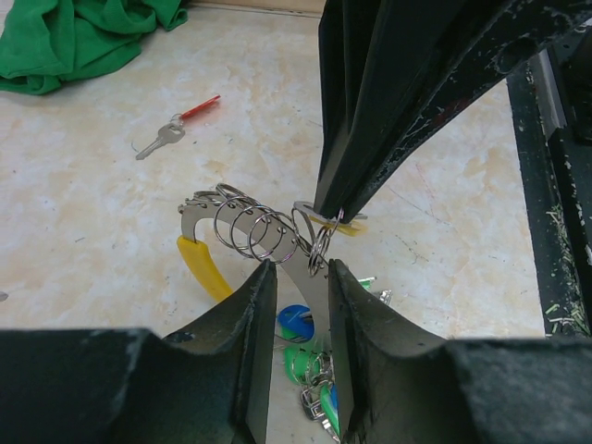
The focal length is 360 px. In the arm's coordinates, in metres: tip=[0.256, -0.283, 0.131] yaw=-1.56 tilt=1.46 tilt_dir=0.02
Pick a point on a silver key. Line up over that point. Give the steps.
Silver key: pixel (171, 133)
Going straight down, the gripper lands at: (305, 282)
Error right in the picture ≈ -0.139 m
Error up in the picture ≈ 0.200 m
Picture right, in the arm's axes = (cos(yaw), sin(yaw)) = (cos(-1.56), sin(-1.56)) = (0.011, -1.000)
Picture up, in the arm's axes = (-sin(yaw), cos(yaw)) = (1.000, 0.011)
Move = error right × picture right + error up × picture up = -0.139 × (0.011, -1.000) + 0.200 × (1.000, 0.011) = (0.198, 0.141) m
Goal = tip + move = (0.256, -0.283) + (0.198, 0.141) = (0.454, -0.142) m
Distance to move = √(0.198² + 0.141²) = 0.243 m
Lined up already (within 0.02 m)? 0.243 ≥ 0.02, so no
